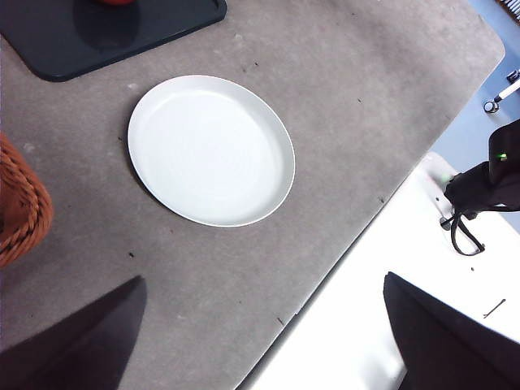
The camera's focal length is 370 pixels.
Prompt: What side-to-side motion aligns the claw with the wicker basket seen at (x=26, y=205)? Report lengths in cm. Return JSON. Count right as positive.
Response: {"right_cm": -17}

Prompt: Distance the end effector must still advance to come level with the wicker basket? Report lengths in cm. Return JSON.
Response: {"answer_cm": 14}

